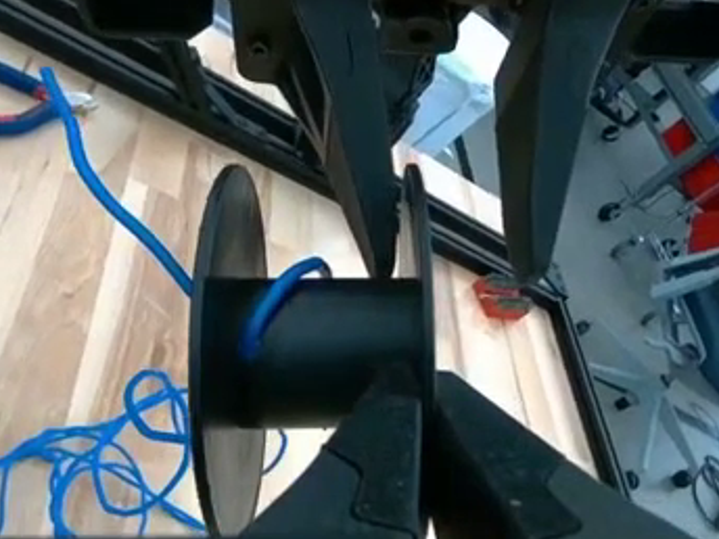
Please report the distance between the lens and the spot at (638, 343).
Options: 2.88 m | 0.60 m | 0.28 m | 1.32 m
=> 2.88 m
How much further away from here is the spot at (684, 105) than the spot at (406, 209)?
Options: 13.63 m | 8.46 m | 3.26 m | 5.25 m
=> 3.26 m
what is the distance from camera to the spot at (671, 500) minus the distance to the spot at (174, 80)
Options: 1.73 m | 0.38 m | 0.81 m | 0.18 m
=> 1.73 m
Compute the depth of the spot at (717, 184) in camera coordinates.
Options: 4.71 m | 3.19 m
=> 3.19 m
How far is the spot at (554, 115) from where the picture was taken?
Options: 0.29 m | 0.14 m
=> 0.14 m
